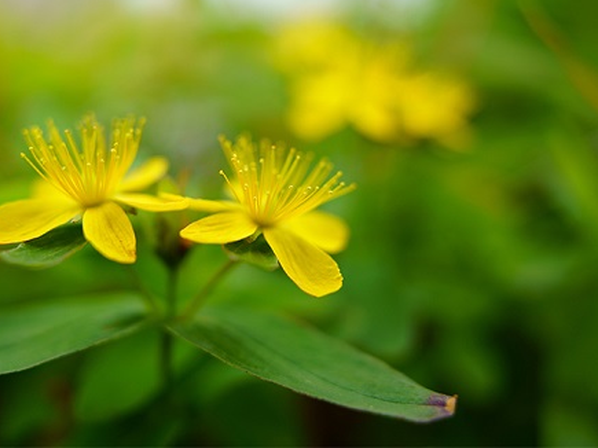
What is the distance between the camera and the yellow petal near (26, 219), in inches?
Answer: 7.0
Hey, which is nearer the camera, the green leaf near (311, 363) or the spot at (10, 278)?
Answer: green leaf near (311, 363)
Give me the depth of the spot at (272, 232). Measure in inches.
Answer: 7.2
